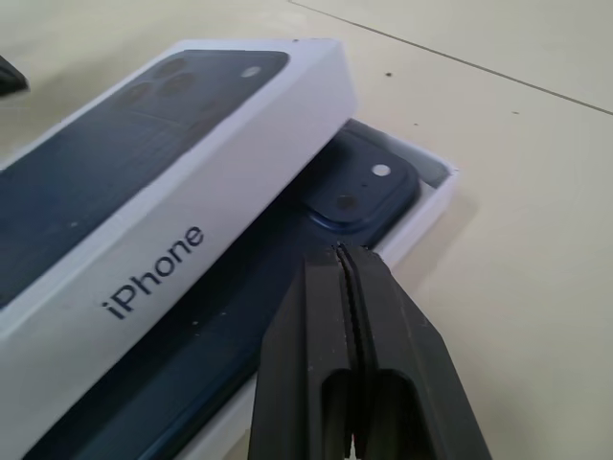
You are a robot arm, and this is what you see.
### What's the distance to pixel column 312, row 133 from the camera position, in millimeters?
121 millimetres

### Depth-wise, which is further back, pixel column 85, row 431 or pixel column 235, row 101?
Pixel column 235, row 101

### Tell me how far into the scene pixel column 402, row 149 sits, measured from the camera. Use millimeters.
154 millimetres

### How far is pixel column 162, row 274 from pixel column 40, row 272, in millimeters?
27 millimetres

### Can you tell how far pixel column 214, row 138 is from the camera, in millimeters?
104 millimetres

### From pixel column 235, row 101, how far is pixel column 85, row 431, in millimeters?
99 millimetres

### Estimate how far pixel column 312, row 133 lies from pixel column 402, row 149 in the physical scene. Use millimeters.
50 millimetres

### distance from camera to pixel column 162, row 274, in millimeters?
97 millimetres

